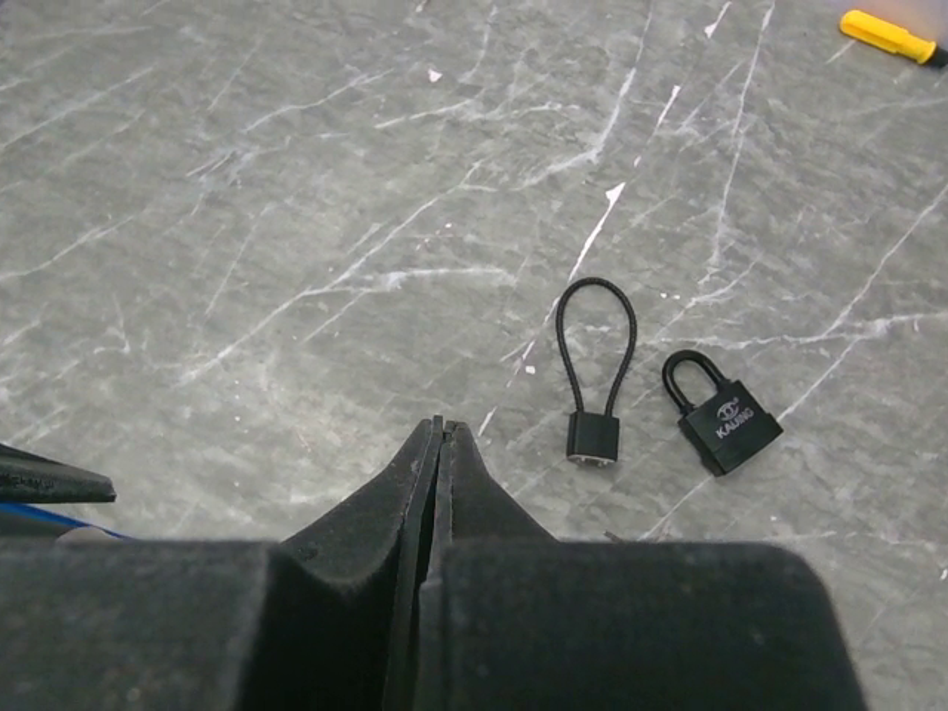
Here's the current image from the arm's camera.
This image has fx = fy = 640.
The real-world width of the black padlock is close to 0.055 m.
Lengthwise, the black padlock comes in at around 0.087 m.
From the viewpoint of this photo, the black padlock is 0.445 m away.
